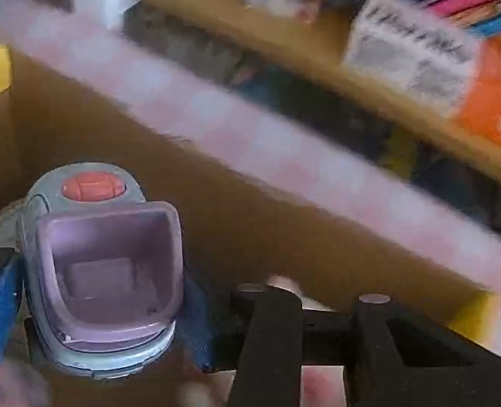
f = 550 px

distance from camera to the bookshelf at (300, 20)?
40.8 centimeters
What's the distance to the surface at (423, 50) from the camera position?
35.2 centimeters
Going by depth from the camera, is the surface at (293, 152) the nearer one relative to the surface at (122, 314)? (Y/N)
N
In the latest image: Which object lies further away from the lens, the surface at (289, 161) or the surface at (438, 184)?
the surface at (438, 184)
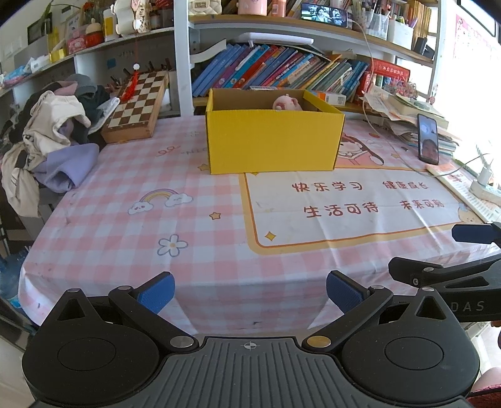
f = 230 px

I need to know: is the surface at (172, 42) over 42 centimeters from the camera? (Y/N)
Y
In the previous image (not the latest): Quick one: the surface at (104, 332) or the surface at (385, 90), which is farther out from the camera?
the surface at (385, 90)
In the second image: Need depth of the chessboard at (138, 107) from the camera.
53.9 centimeters
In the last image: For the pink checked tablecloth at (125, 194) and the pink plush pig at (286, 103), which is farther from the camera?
the pink plush pig
